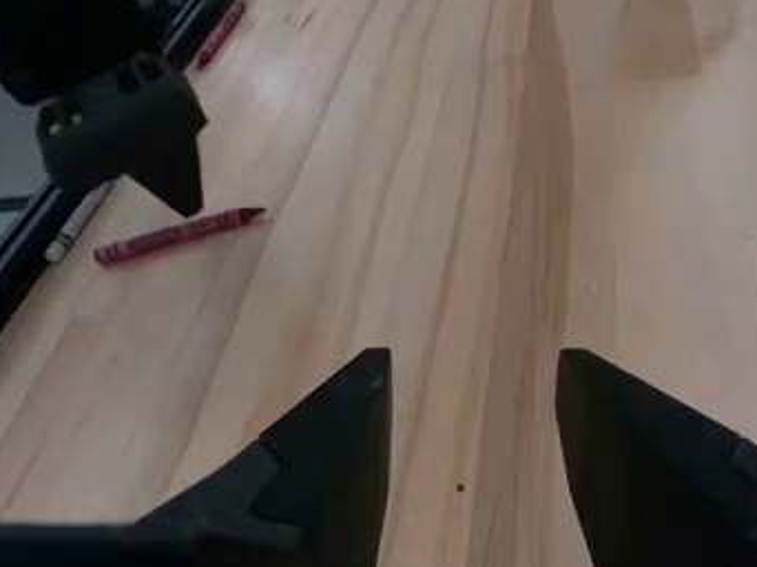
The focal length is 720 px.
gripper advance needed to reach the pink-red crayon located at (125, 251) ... 25.3 cm
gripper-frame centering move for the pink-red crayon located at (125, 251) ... 16.6 cm to the left, then 6.7 cm down
